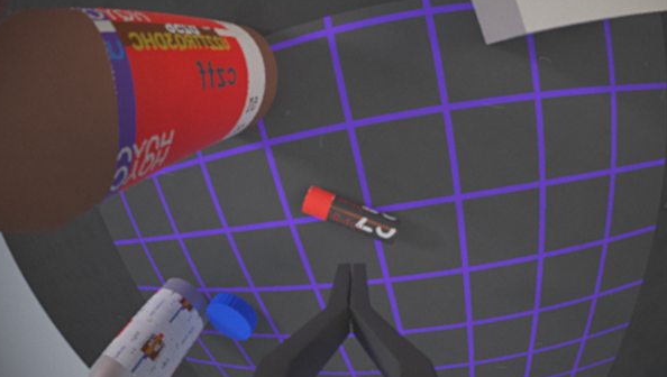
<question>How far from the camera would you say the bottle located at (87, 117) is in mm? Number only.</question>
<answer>54</answer>
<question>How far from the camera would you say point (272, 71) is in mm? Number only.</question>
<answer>147</answer>
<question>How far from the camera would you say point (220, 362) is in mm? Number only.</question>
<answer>267</answer>
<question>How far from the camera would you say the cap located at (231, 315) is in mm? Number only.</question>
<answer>212</answer>
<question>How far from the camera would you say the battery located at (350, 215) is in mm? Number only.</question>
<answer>157</answer>
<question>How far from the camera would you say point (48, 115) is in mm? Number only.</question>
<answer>45</answer>
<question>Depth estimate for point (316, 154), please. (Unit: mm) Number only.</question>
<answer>164</answer>
